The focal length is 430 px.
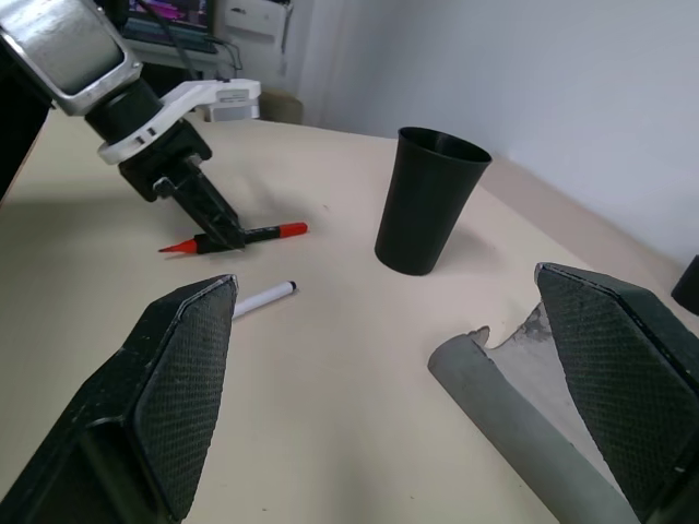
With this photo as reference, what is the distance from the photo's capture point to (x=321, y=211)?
18.08 inches

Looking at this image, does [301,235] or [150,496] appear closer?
[150,496]

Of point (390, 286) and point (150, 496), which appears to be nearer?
point (150, 496)

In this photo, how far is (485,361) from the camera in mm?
258

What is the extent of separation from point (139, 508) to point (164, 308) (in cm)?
3.0

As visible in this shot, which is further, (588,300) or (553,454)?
(553,454)

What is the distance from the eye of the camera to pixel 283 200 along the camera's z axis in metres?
0.460

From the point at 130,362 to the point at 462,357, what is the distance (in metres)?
0.237

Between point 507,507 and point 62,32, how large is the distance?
34.8cm

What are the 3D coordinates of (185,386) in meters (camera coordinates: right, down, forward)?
(-0.026, 0.021, 0.071)

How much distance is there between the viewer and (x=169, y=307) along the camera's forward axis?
7.3 centimetres

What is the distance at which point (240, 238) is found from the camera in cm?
35.1

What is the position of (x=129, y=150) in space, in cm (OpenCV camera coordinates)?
(-13.9, -7.2, 27.6)

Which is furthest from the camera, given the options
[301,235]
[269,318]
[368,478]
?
[301,235]

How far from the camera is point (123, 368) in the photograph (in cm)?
6.1

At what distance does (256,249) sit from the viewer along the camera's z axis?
0.370m

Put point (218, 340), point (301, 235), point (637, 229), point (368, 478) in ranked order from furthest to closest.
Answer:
point (637, 229), point (301, 235), point (368, 478), point (218, 340)

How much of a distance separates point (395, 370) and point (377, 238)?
147 mm

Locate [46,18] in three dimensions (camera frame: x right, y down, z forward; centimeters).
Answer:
(-16.1, -13.2, 23.1)

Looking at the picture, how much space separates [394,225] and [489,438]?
0.183 meters

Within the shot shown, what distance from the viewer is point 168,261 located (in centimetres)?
32.8

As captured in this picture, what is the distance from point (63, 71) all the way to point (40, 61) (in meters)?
0.011

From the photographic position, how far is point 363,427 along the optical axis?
0.782 feet
